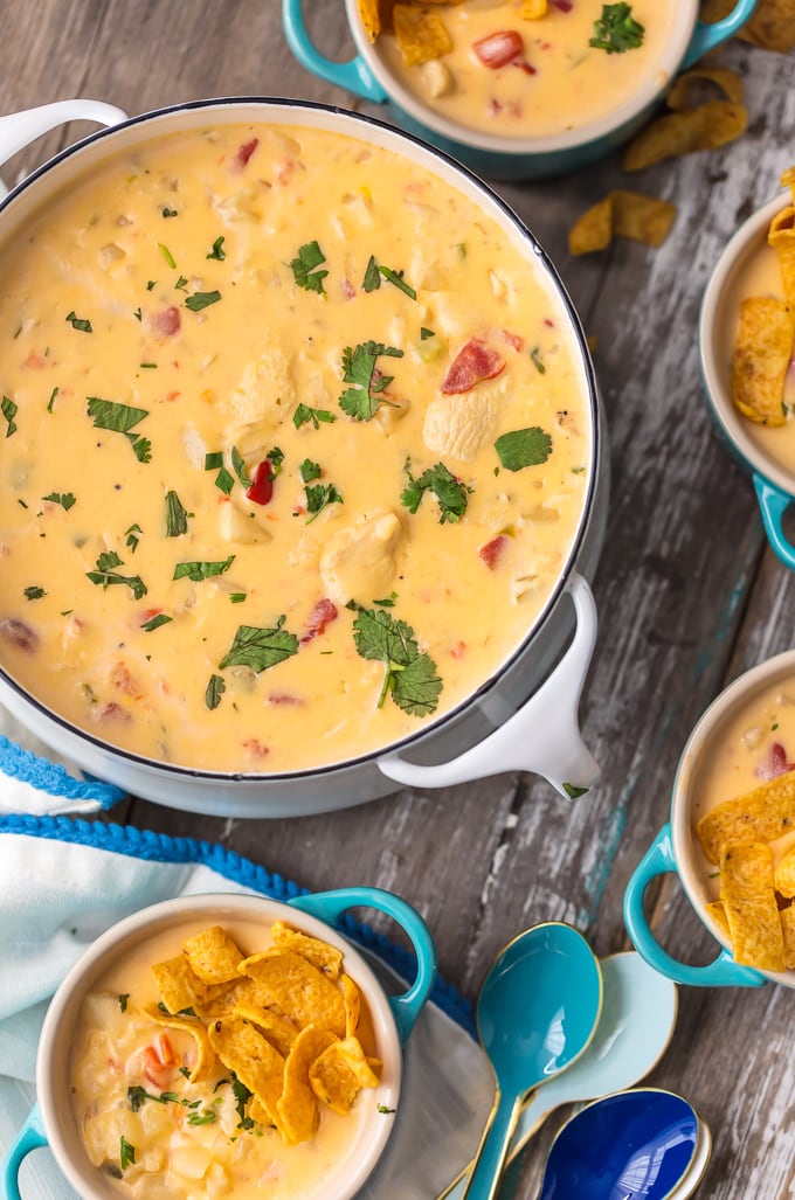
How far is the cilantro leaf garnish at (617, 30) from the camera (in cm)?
116.2
